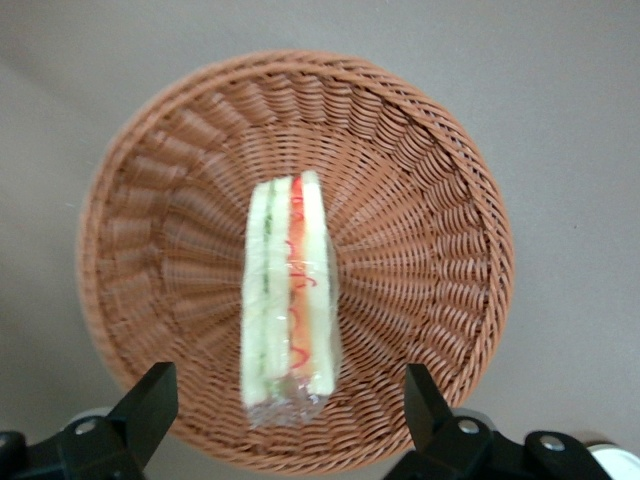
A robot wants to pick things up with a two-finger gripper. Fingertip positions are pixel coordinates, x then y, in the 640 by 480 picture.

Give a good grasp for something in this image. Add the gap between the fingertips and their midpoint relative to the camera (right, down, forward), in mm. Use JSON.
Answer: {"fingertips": [[224, 313], [357, 309]], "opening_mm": 75, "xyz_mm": [-18, 37, 217]}

